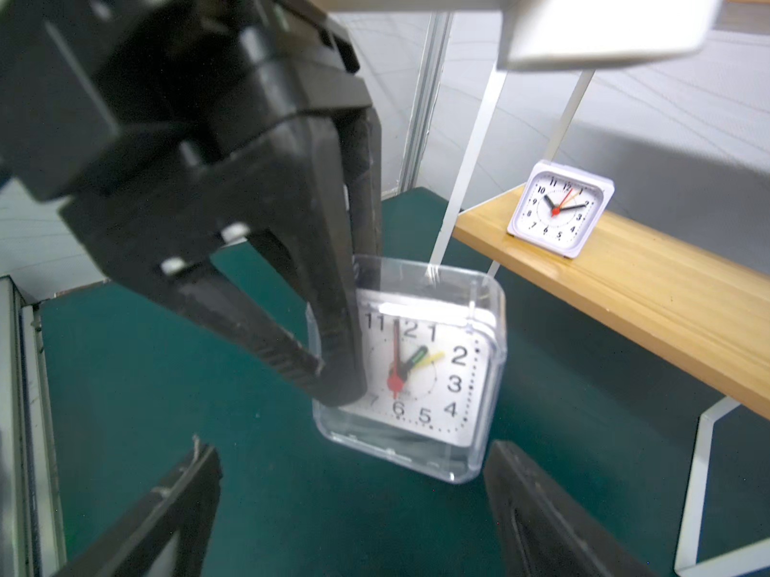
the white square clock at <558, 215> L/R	right
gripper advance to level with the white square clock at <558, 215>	20 centimetres
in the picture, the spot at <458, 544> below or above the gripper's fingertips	below
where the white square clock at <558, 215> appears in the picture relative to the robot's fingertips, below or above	above
